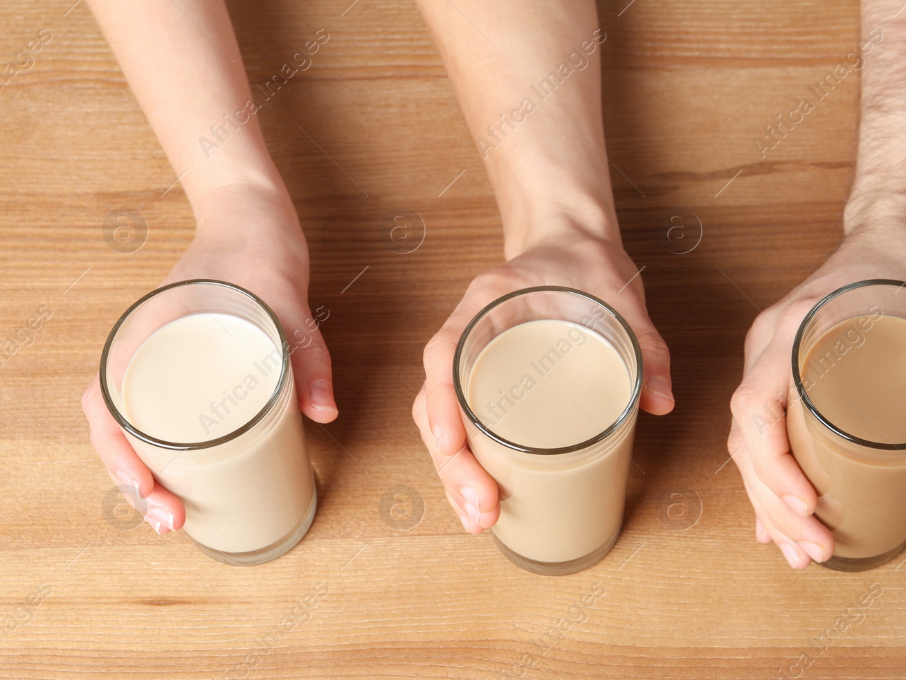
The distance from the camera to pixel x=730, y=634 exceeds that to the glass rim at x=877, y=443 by 10.1 cm.
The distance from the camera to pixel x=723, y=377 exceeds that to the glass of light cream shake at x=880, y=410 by 13.5 cm.
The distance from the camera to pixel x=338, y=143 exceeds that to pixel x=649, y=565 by 11.6 cm.
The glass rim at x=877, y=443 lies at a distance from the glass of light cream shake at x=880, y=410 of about 3.2 cm.
